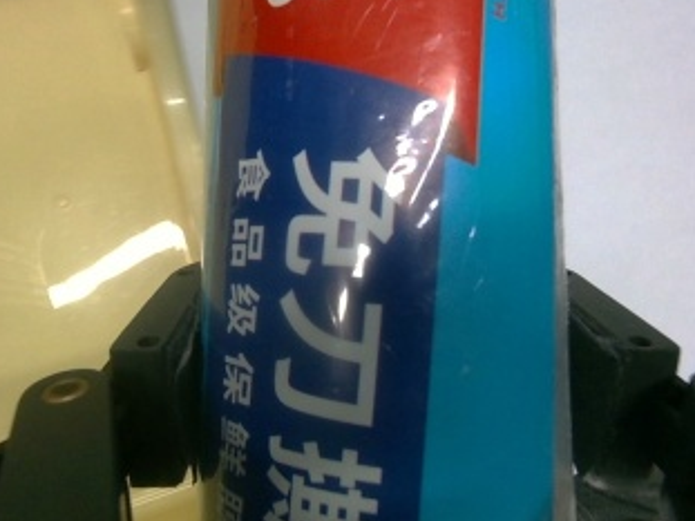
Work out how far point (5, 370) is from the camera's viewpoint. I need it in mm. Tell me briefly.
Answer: 266 millimeters or so.
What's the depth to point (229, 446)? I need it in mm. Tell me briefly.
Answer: Roughly 62 millimeters.
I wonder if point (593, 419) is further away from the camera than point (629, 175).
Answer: no
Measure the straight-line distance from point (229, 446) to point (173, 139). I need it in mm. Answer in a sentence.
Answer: It's about 273 millimeters.
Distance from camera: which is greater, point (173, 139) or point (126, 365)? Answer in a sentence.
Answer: It would be point (173, 139).
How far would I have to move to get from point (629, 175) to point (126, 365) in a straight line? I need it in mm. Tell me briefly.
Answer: About 413 millimeters, straight-line.
